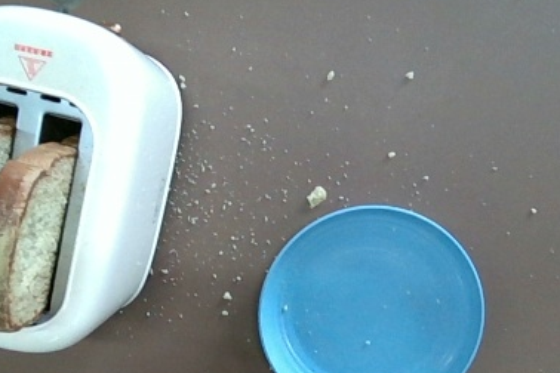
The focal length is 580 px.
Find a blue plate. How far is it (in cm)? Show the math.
Location: (372, 313)
Endpoints: (260, 313), (483, 313)
Span in pixels = 483 − 260 = 223 px
Real span ≈ 19.5 cm
Distance = focal length × real span / span in pixels = 580 × 19.5 / 223 = 50.7 cm
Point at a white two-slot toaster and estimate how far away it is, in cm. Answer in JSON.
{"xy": [54, 71], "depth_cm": 34.6}
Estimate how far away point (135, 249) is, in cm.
43.7
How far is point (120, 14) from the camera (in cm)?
49.2
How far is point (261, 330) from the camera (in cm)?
50.6
